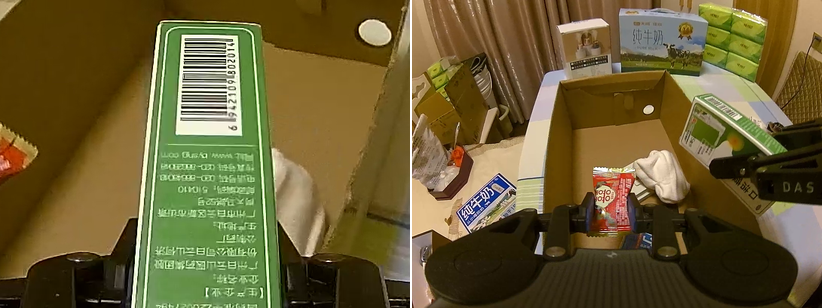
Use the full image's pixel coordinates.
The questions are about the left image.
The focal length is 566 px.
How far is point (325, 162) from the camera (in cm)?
36.9
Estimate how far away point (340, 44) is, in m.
0.417
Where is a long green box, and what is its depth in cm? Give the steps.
Position in the image: (209, 180)
Opposite edges: (140, 205), (275, 205)
Apparent size = 275 - 140 = 135 px
Physical size: about 2.6 cm
Distance = focal length * physical size / apparent size = 566 * 2.6 / 135 = 10.9 cm
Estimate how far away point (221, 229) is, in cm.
10.6
